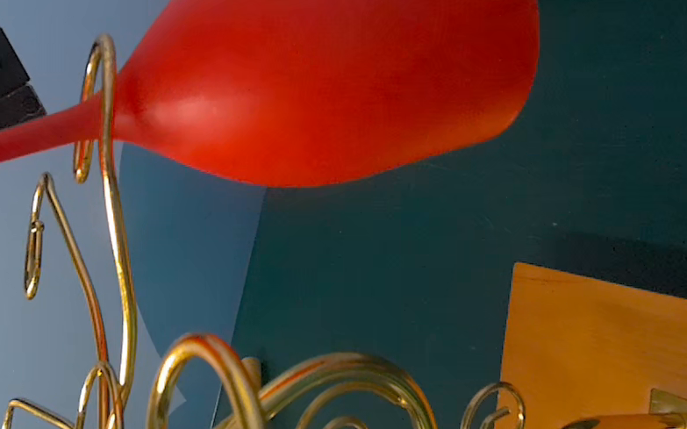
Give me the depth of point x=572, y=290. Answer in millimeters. ~418 millimeters
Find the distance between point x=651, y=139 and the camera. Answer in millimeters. ~418 millimeters
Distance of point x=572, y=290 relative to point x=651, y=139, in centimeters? ~10 centimeters
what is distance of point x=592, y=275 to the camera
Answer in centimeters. ~43 centimeters
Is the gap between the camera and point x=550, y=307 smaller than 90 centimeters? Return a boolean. true
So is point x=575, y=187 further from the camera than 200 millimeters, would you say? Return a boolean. true
